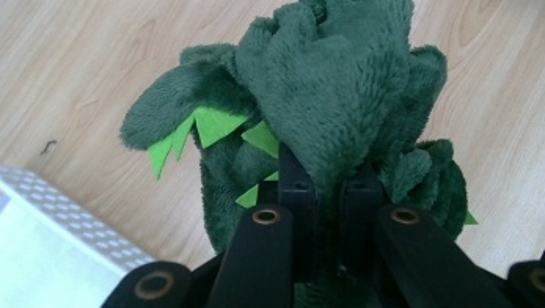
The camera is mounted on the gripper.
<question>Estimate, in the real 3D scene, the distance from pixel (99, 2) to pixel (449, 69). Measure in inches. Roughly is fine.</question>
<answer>Approx. 14 inches</answer>
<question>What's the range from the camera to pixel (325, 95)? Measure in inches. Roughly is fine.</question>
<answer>Approx. 3 inches</answer>
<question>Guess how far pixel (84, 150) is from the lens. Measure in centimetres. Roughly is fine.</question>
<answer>Approx. 33 centimetres</answer>
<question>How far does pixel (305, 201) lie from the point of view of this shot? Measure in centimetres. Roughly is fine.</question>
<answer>Approx. 8 centimetres</answer>
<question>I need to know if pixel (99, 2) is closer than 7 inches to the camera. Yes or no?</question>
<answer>No</answer>
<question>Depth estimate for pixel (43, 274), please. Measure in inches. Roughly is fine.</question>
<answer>Approx. 12 inches</answer>
